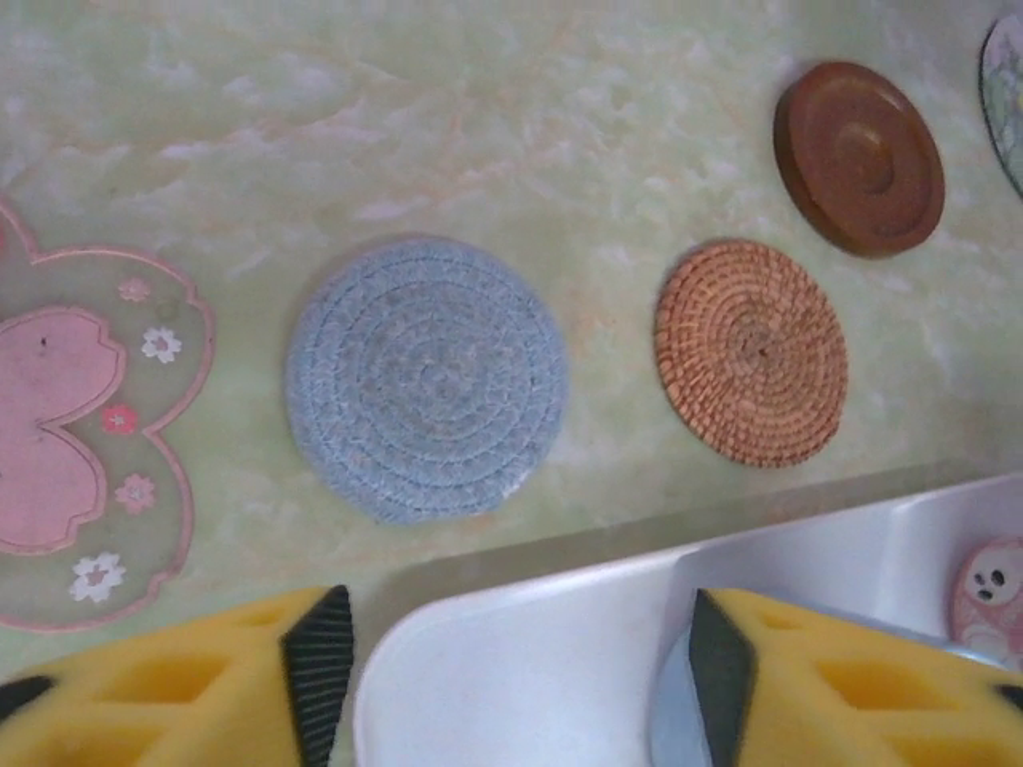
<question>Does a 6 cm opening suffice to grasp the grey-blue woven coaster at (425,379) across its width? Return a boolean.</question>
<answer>false</answer>
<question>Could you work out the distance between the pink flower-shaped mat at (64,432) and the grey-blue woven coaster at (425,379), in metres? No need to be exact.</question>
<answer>Looks like 0.12 m.</answer>
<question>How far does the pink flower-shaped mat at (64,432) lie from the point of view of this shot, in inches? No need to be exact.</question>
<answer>Estimated at 8 in.</answer>
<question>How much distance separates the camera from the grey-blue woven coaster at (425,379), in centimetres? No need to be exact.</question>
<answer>Around 23 cm.</answer>
